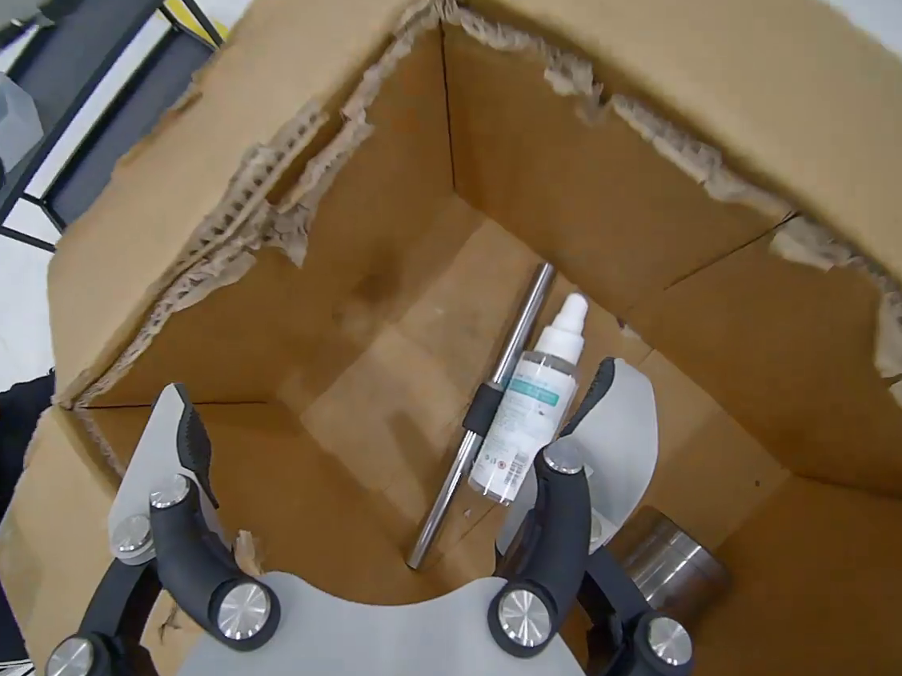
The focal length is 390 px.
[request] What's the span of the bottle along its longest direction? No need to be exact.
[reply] The physical length of the bottle comes to roughly 13 cm.
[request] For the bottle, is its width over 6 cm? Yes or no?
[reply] no
